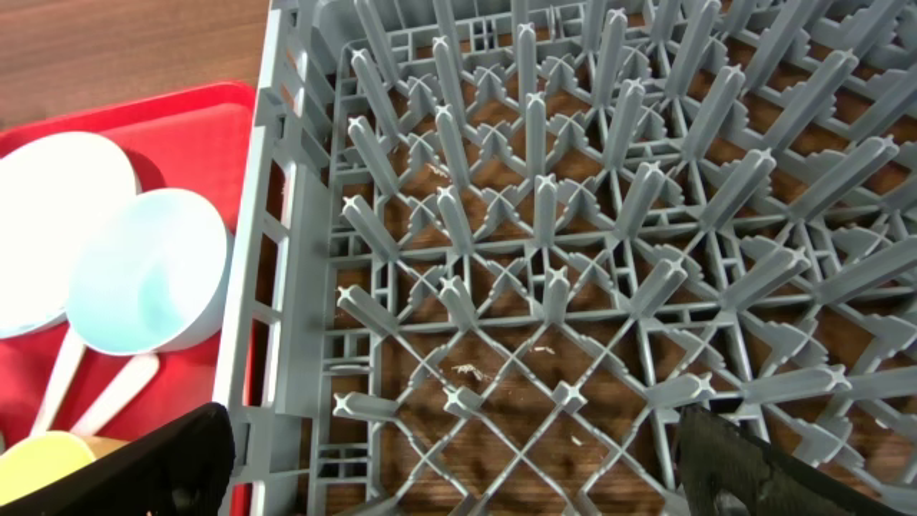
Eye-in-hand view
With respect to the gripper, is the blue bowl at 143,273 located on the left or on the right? Left.
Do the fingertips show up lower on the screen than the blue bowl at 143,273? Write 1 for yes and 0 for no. 1.
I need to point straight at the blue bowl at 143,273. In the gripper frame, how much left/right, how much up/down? Go 9.5 inches to the left and 3.5 inches down.
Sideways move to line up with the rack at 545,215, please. It comes to 2.0 inches to the right.
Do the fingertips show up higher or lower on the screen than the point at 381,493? The fingertips are higher in the frame.
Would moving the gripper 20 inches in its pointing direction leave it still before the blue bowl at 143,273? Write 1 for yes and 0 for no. 0
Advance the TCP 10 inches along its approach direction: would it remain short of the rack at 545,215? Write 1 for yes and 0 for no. 0
